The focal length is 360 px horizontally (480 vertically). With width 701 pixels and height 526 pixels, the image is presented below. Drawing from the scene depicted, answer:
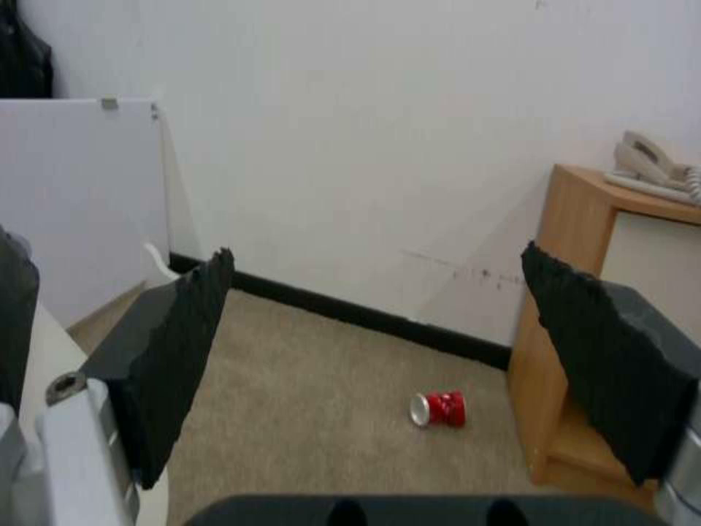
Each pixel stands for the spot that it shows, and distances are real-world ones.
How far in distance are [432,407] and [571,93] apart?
1.995 ft

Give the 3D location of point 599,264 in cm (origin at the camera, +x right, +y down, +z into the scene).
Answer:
(40.0, 0.3, 56.9)

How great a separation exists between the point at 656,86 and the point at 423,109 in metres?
0.482

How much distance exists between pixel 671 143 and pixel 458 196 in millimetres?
448

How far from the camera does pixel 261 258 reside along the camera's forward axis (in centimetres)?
109.0

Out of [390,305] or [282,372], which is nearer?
[282,372]

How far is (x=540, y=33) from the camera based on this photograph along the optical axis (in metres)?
0.776

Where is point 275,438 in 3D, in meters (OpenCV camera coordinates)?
(-0.151, 0.264, 0.706)

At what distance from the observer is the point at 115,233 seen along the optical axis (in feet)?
3.098

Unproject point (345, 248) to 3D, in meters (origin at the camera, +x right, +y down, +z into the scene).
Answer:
(-0.018, -0.029, 1.015)

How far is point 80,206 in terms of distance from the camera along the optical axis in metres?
0.841

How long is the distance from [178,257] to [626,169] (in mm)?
1220

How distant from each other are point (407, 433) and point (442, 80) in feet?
2.026

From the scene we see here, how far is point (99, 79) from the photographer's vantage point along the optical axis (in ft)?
3.542

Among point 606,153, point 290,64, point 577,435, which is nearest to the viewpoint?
point 577,435

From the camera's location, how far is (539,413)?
70.9 cm

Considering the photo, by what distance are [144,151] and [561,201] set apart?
1078 mm

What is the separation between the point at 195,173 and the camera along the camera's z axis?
3.526ft

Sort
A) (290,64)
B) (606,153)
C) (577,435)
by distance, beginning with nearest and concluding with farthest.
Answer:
(577,435), (606,153), (290,64)

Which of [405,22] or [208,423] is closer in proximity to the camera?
[208,423]

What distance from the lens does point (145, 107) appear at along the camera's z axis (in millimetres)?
997

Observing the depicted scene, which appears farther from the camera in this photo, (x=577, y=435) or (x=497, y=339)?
(x=497, y=339)

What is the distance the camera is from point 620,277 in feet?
1.837
